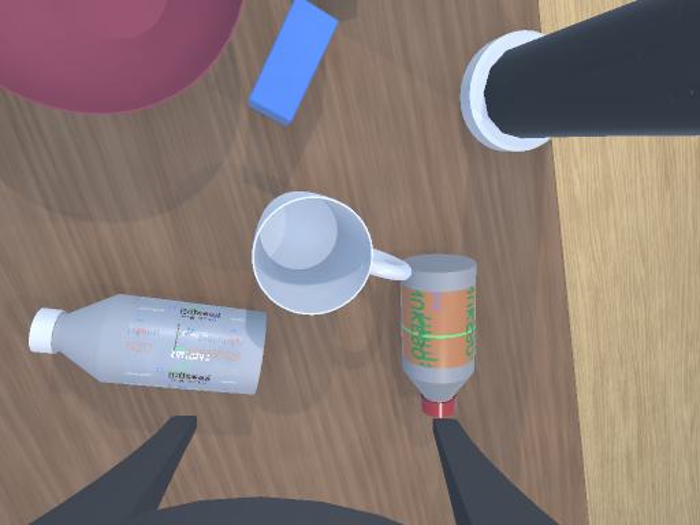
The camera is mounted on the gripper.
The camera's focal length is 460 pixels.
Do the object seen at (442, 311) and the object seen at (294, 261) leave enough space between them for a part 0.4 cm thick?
Yes.
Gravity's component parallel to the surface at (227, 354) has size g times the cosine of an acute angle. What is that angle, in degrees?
73 degrees.
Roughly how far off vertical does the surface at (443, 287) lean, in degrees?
76 degrees.
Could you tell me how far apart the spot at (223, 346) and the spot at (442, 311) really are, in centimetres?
16.0 cm.
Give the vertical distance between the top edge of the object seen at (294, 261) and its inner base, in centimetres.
9.1 cm.
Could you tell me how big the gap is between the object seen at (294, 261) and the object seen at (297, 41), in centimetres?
4.6 cm.
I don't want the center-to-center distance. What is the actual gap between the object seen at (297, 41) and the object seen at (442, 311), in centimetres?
13.6 cm.
